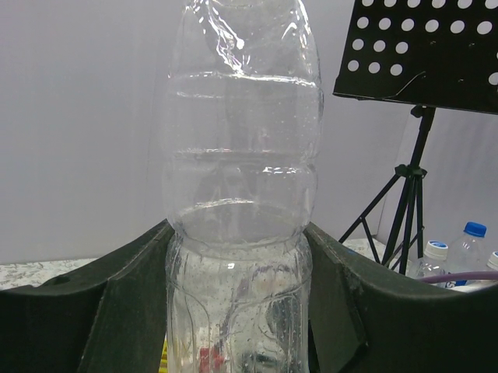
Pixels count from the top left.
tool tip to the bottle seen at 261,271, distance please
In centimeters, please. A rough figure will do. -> 4
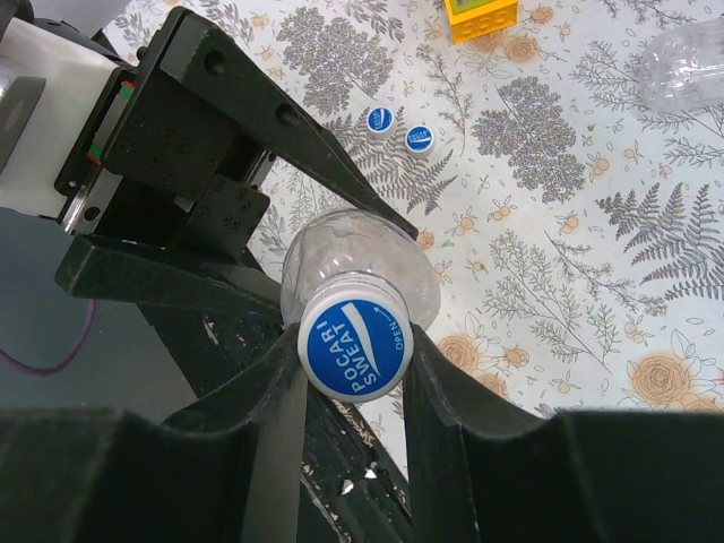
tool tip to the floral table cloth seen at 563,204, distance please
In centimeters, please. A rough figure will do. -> 33
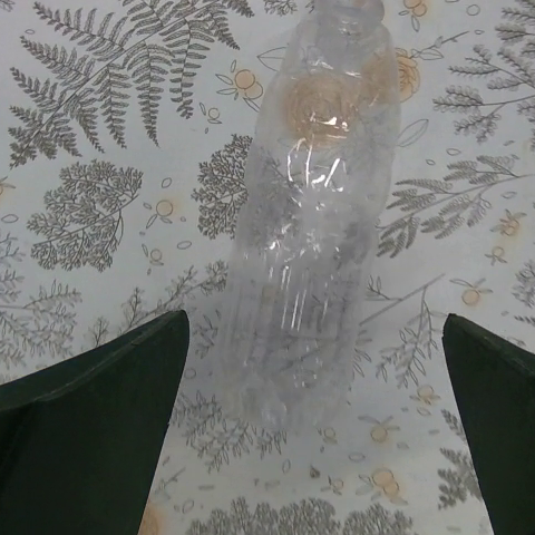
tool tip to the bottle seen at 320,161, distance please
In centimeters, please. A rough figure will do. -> 11
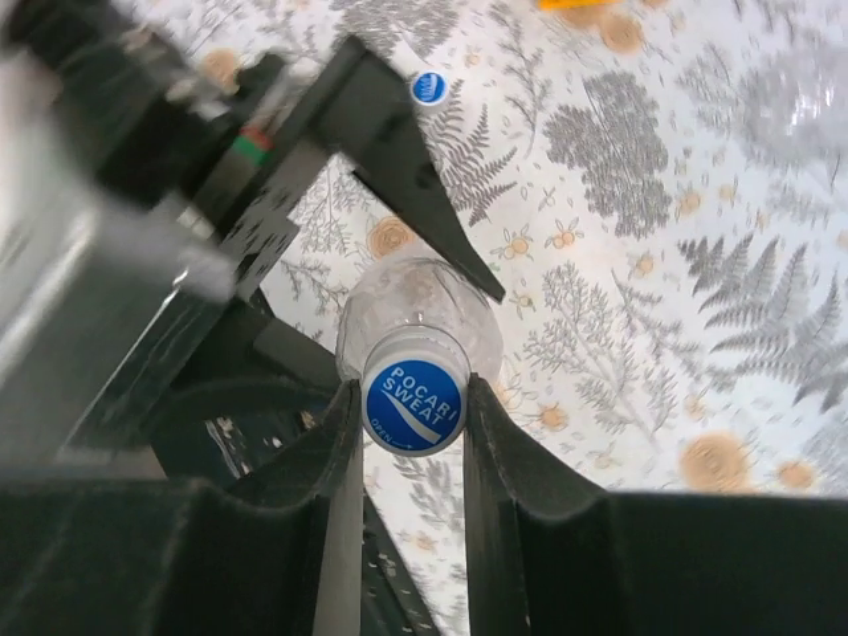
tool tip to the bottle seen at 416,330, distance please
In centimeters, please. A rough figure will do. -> 2
